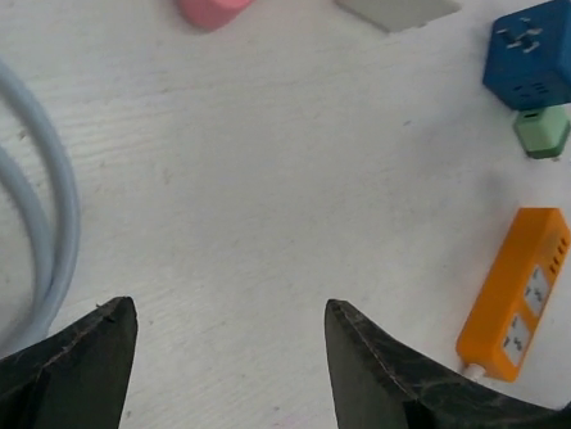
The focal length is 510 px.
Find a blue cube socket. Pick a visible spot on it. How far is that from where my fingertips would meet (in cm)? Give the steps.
Where the fingertips would meet: pixel (228, 310), depth ≈ 14.9 cm
Blue cube socket: pixel (543, 44), depth ≈ 37.8 cm
Ahead = object depth - fingertip depth = 37.8 - 14.9 = 22.9 cm
Right of the fingertips ≈ 23.0 cm
Down from the fingertips ≈ -17.6 cm
Straight-line distance = √(ahead² + right² + down²) = √(22.9² + 23.0² + (-17.6)²) = 36.9 cm
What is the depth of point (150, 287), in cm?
25.1
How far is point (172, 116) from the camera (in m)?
0.253
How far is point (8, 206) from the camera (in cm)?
21.0
